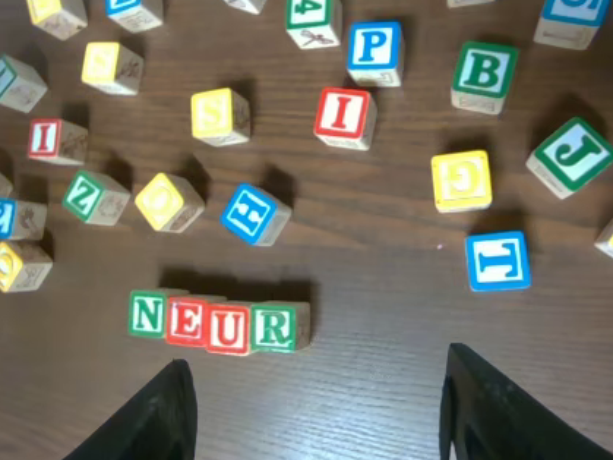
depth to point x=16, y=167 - 40.8 cm
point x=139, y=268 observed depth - 36.2 cm
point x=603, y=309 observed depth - 26.6 cm
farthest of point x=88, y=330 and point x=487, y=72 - point x=88, y=330
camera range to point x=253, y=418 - 32.6 cm
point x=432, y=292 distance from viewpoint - 29.5 cm
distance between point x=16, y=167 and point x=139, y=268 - 15.7 cm
